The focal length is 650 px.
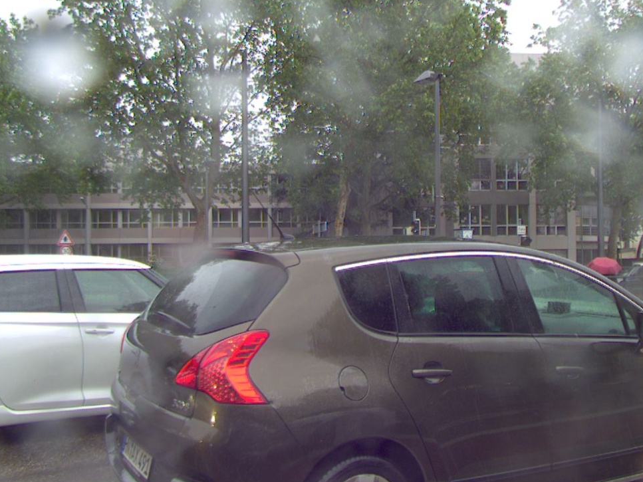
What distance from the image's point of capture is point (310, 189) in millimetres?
47501

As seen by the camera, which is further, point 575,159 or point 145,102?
point 575,159

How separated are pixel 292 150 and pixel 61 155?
1795 centimetres

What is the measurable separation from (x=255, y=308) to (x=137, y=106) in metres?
31.7

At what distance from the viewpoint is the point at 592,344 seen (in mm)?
3593

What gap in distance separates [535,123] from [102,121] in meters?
33.7

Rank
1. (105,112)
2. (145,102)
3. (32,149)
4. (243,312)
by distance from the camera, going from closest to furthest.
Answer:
1. (243,312)
2. (145,102)
3. (105,112)
4. (32,149)

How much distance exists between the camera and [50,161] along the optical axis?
5142 centimetres

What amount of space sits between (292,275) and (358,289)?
1.21 ft

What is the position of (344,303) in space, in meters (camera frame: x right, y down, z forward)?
(0.10, 0.27, 2.90)

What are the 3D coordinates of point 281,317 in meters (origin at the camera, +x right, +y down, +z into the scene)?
(-0.17, 0.32, 2.83)

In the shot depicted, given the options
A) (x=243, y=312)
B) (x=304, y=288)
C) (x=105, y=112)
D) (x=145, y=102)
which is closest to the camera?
(x=243, y=312)

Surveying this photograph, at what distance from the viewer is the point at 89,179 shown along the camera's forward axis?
1507 inches

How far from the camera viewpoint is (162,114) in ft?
119

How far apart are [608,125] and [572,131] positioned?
6.30m

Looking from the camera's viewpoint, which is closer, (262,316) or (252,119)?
(262,316)

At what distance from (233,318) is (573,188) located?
56637 millimetres

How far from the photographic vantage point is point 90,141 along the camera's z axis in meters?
37.0

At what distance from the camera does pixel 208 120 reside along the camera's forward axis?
36.4m

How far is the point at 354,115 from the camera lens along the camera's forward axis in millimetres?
37823

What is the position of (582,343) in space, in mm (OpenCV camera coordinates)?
(1389, 525, 3483)

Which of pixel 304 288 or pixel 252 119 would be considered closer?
pixel 304 288

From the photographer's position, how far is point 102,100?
32412 millimetres
